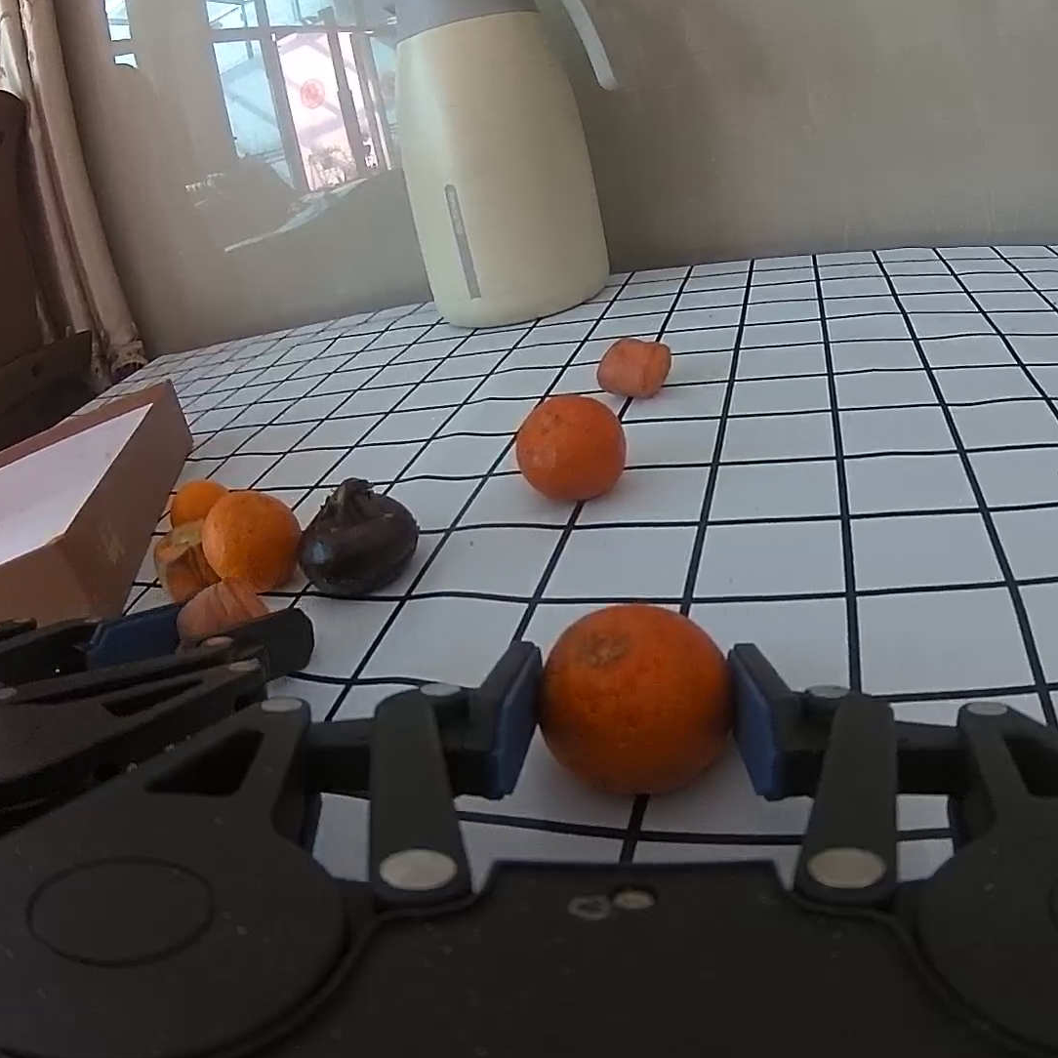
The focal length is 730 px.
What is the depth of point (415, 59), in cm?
40.6
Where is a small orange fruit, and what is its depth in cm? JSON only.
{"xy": [568, 441], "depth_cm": 24.9}
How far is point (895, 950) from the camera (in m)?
0.05
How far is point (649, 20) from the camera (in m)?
0.48
